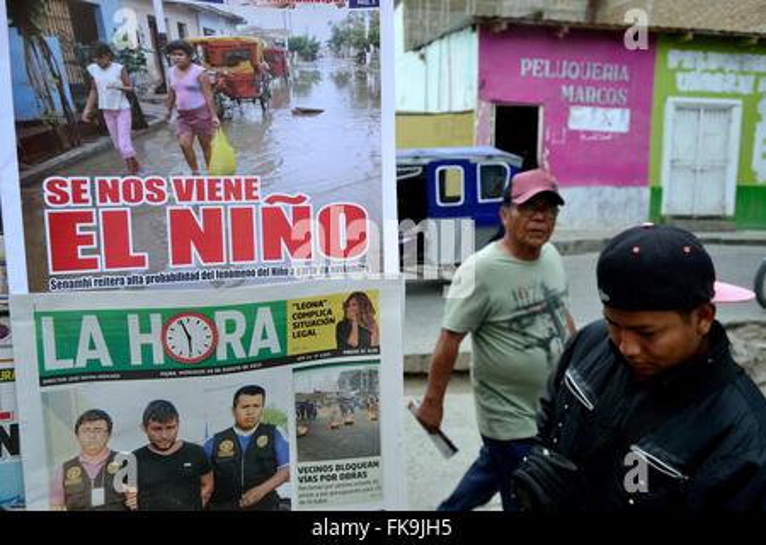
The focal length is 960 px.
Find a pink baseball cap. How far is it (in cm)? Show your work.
Position in the image: (531, 186)
Edge pixels: (506, 191), (557, 183)
Apparent size = √((557 - 506)² + (191 - 183)²) = 52 px
True size ≈ 16.9 cm
Distance = focal length × true size / apparent size = 960 × 16.9 / 52 = 312.0 cm
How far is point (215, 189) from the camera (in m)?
1.953
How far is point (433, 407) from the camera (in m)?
3.046
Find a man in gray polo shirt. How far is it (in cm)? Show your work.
Position in the image: (506, 336)
Edge pixels: (472, 506), (537, 169)
Apparent size = √((537 - 472)² + (506 - 169)²) = 343 px
True size ≈ 109.8 cm
Distance = focal length × true size / apparent size = 960 × 109.8 / 343 = 307.3 cm
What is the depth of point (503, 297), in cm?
301.9
